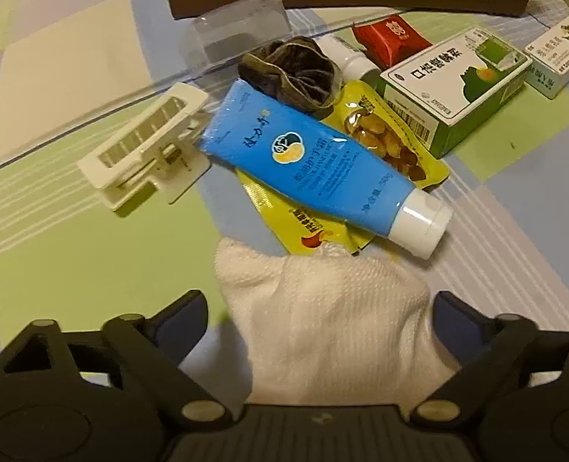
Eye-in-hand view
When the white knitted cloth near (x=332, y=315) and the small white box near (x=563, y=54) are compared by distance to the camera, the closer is the white knitted cloth.
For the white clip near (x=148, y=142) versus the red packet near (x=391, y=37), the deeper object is the red packet.
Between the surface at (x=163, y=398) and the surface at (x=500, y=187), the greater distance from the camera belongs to the surface at (x=500, y=187).
